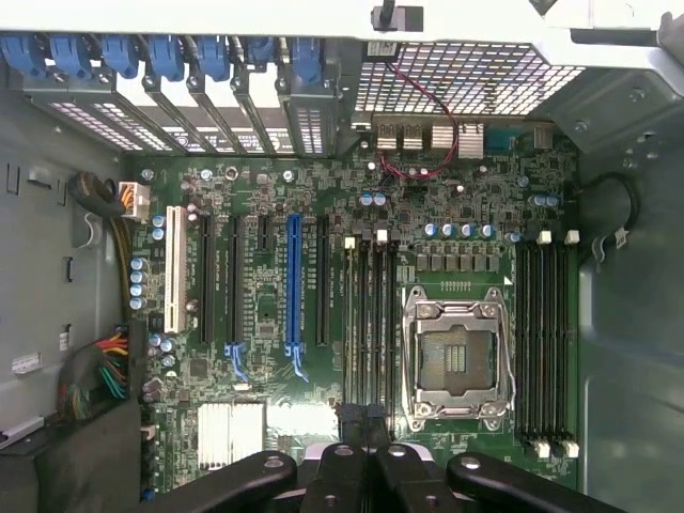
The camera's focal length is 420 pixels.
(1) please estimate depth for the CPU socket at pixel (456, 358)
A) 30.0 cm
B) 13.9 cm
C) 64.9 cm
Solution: A
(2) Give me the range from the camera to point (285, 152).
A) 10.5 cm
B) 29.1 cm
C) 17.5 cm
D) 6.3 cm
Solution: B
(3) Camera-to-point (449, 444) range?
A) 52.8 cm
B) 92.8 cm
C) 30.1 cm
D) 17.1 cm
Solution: C
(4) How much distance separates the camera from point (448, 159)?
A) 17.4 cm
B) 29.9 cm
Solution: B
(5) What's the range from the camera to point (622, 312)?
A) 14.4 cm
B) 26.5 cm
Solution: B
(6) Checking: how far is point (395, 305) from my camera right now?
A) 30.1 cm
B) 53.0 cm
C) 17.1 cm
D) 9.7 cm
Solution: A
